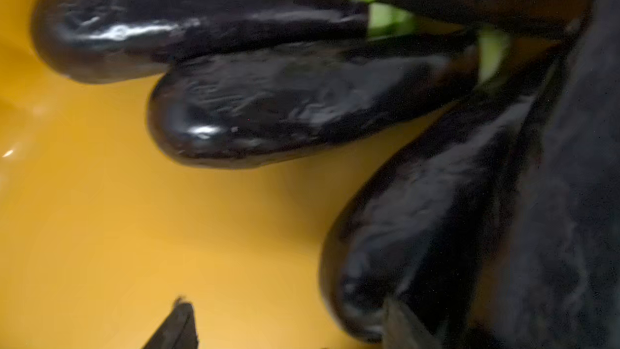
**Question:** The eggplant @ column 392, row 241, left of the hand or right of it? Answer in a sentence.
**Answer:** I'd say right.

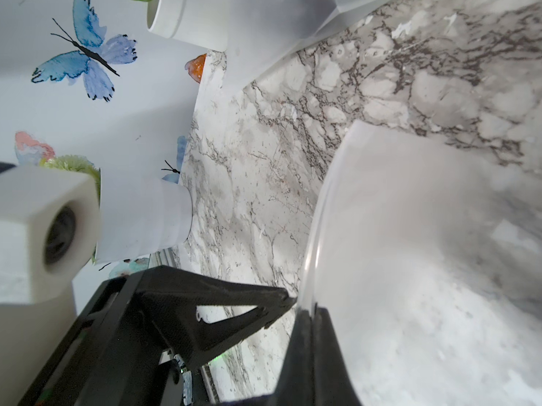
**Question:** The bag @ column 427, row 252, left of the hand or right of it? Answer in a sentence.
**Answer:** I'd say right.

